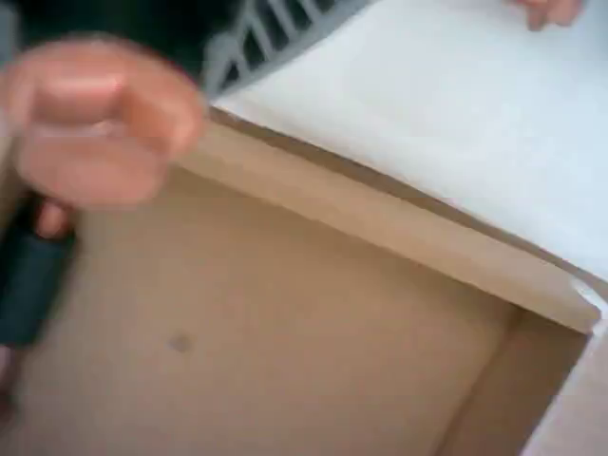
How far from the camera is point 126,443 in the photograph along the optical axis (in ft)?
0.747

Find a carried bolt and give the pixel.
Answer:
[96, 124]
